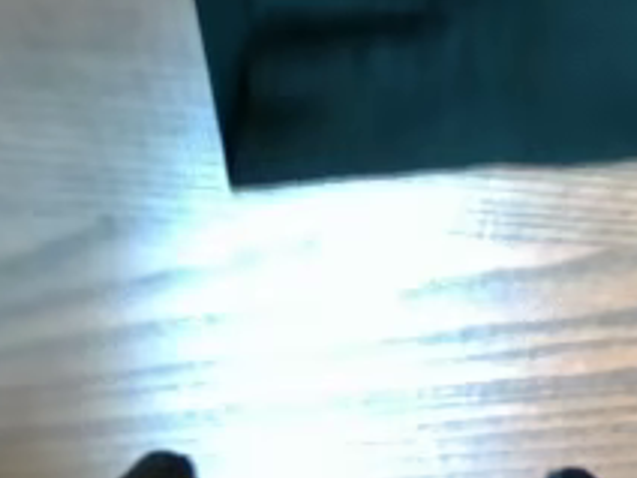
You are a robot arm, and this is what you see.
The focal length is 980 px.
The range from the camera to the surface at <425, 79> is 8.1 inches.
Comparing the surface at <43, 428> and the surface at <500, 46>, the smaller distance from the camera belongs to the surface at <500, 46>.
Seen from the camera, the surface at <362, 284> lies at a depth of 9.6 inches.
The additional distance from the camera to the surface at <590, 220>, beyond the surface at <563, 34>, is 1.3 inches.
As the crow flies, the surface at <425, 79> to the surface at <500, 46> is 0.7 inches.
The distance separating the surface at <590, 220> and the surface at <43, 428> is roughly 6.0 inches.
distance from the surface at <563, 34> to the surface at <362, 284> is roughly 3.1 inches
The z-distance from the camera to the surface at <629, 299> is 9.9 inches.
